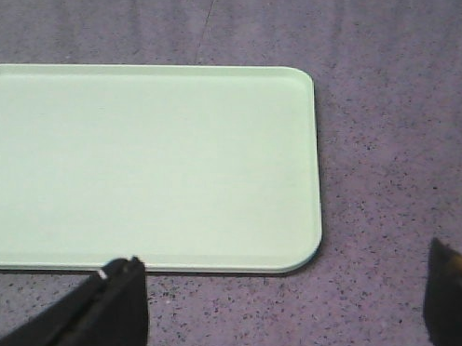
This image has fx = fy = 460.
Measured sideways from the fingers, the position of the tray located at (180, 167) is 3.4 inches to the left.
Measured along the approach axis, the fingertips are short of the tray by 10.9 inches.
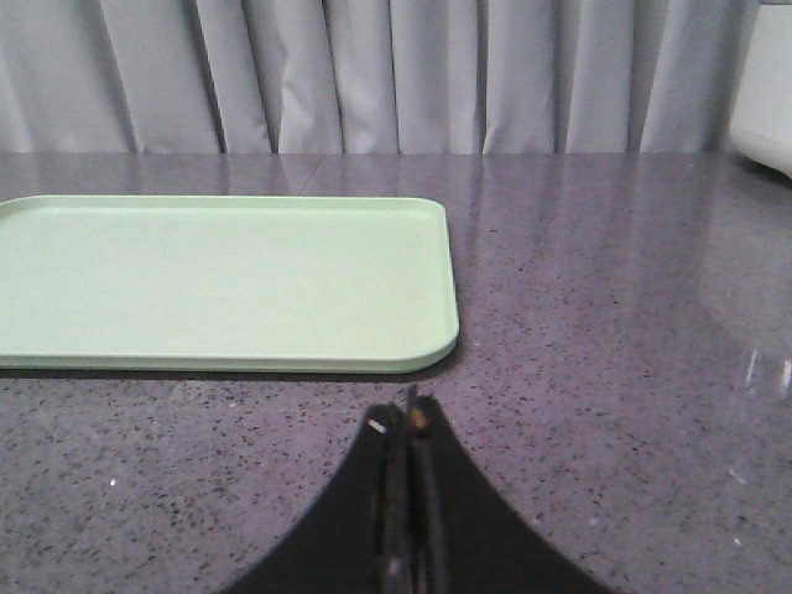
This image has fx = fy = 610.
Measured sideways from the fingers, the position of the tray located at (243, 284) is 4.0 inches to the left.
Measured along the approach axis, the fingertips are short of the tray by 10.5 inches.
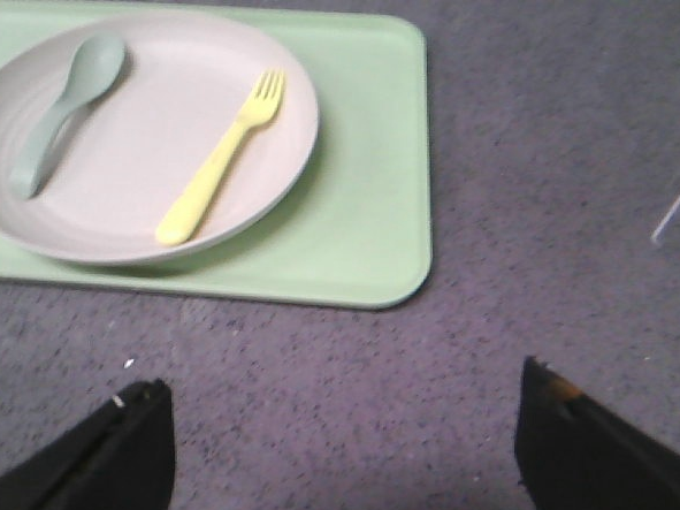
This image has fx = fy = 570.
Measured sideways from the fingers, the position of the plate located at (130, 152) is 5.4 inches to the left.
Measured along the approach axis, the fingertips are short of the tray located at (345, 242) by 8.8 inches.
